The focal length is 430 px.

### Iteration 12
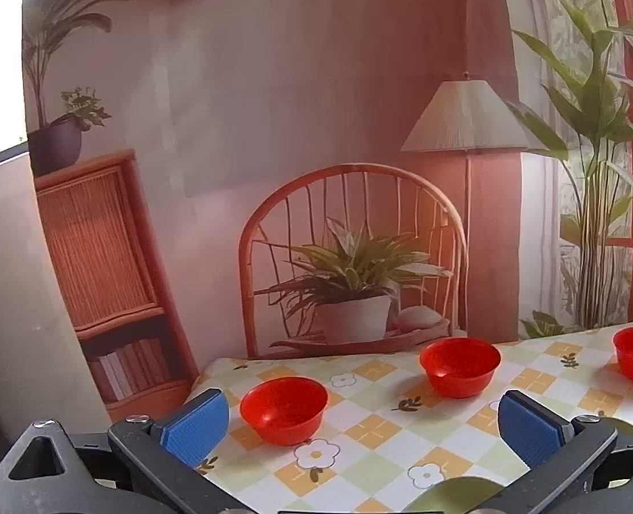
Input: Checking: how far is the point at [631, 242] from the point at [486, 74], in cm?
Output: 49.2
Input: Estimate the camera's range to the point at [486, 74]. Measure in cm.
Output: 65.5
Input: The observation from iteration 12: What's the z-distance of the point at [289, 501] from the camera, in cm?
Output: 42.5

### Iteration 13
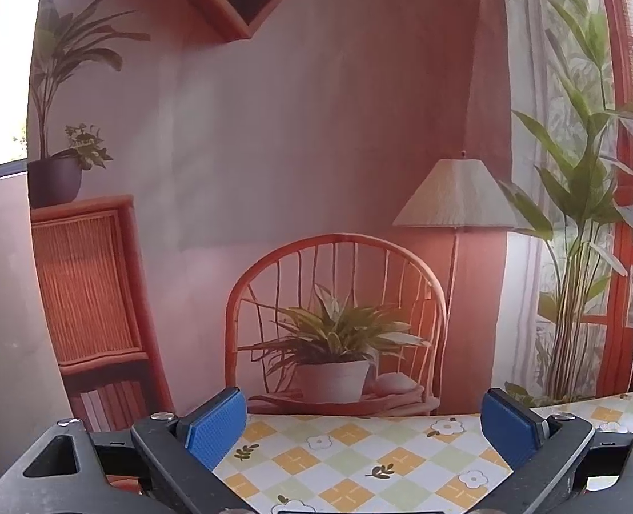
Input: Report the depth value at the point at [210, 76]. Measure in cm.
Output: 63.9
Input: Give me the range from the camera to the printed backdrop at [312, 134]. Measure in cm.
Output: 67.7
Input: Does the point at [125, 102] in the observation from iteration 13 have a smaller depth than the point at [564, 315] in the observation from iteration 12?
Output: Yes
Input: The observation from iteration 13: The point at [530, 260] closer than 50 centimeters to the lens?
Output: No
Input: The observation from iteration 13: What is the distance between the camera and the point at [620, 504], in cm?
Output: 4.8
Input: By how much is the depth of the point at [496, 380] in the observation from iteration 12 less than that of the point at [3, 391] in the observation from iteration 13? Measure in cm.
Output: 44.3
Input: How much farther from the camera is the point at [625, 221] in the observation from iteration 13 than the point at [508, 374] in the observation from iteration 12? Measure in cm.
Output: 17.1
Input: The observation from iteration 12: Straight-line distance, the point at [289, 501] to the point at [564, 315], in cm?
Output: 69.8
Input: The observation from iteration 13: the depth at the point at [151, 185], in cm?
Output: 66.5
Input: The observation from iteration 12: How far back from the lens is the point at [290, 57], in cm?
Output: 63.2
